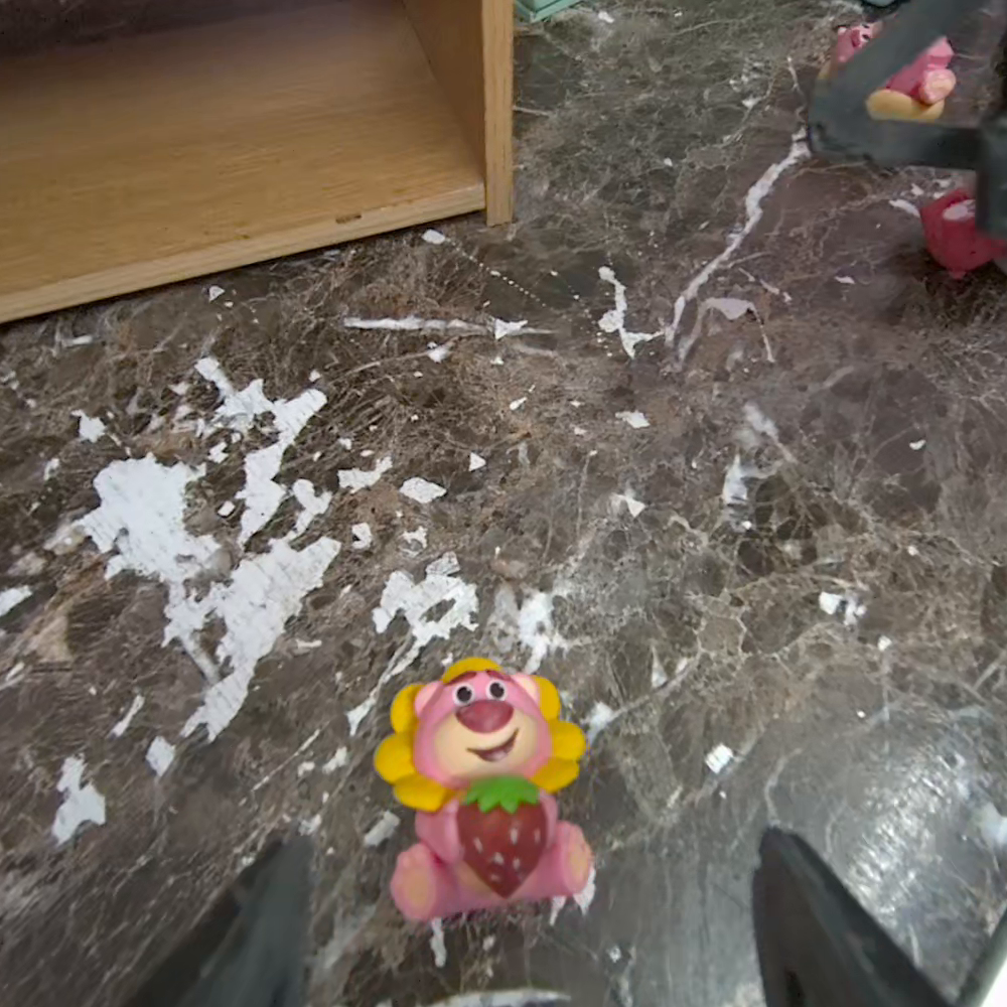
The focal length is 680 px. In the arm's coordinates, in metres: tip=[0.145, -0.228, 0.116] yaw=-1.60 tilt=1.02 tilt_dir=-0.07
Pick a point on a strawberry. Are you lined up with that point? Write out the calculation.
Strawberry: at (498, 819)
Spot straight below the gripper: (514, 891)
Error right in the picture ≈ -0.003 m
Error up in the picture ≈ 0.013 m
Picture right, in the arm's axes = (cos(yaw), sin(yaw)) = (cos(-1.60), sin(-1.60)) = (-0.029, -1.000)
Picture up, in the arm's axes = (-sin(yaw), cos(yaw)) = (1.000, -0.029)
Move = error right · picture right + error up · picture up = -0.003 · (-0.029, -1.000) + 0.013 · (1.000, -0.029) = (0.013, 0.003) m
Target = tip + move = (0.145, -0.228) + (0.013, 0.003) = (0.158, -0.225) m
Distance to move = √(0.013² + 0.003²) = 0.013 m
Lined up (within 0.02 m)? 0.013 < 0.02, so yes
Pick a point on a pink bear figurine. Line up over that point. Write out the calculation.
Pink bear figurine: at (478, 755)
Spot straight below the gripper: (514, 891)
Error right in the picture ≈ -0.009 m
Error up in the picture ≈ 0.028 m
Picture right, in the arm's axes = (cos(yaw), sin(yaw)) = (cos(-1.60), sin(-1.60)) = (-0.029, -1.000)
Picture up, in the arm's axes = (-sin(yaw), cos(yaw)) = (1.000, -0.029)
Move = error right · picture right + error up · picture up = -0.009 · (-0.029, -1.000) + 0.028 · (1.000, -0.029) = (0.028, 0.008) m
Target = tip + move = (0.145, -0.228) + (0.028, 0.008) = (0.173, -0.220) m
Distance to move = √(0.028² + 0.008²) = 0.029 m
Lined up to begin with (within 0.02 m)? 0.029 ≥ 0.02, so no
